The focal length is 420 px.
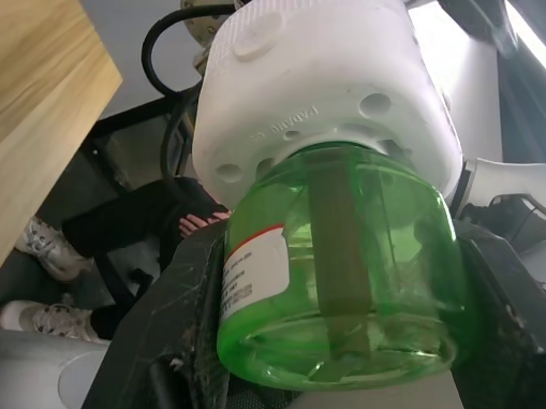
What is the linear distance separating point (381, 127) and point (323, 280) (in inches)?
1.46

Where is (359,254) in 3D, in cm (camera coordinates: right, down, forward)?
(1.3, 0.7, 6.0)

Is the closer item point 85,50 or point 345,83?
point 345,83

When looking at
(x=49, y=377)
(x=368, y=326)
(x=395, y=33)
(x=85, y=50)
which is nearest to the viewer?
(x=368, y=326)

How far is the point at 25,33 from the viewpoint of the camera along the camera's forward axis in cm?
48.2

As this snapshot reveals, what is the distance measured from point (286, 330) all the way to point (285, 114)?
0.04 metres

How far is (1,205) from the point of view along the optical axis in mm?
374

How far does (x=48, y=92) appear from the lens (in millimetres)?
486

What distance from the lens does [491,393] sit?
2.51 inches

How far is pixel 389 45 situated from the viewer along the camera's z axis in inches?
3.03

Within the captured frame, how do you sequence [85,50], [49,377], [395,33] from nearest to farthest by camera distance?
[395,33]
[49,377]
[85,50]

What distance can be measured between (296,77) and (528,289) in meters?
0.05

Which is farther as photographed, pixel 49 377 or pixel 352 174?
pixel 49 377

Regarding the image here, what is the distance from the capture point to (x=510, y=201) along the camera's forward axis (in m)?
0.28

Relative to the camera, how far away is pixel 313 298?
2.29 inches

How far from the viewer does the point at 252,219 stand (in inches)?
2.88

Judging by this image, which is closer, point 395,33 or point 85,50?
point 395,33

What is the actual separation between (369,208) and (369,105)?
2.5 cm

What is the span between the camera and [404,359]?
66 mm

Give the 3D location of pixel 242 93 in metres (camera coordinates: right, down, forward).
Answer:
(-0.006, -0.021, 0.081)

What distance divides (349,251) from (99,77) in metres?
0.62

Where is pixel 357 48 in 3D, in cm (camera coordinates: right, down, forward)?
(1.5, -2.8, 7.5)
